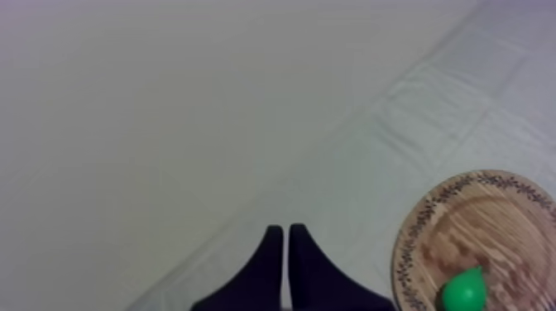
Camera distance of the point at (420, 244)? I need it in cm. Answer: 48.4cm
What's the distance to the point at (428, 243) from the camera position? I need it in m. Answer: 0.478m
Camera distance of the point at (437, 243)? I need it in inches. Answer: 18.6in
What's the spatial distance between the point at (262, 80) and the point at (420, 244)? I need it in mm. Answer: 395mm
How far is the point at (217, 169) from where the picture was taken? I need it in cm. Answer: 58.1cm
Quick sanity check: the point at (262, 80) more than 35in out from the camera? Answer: no
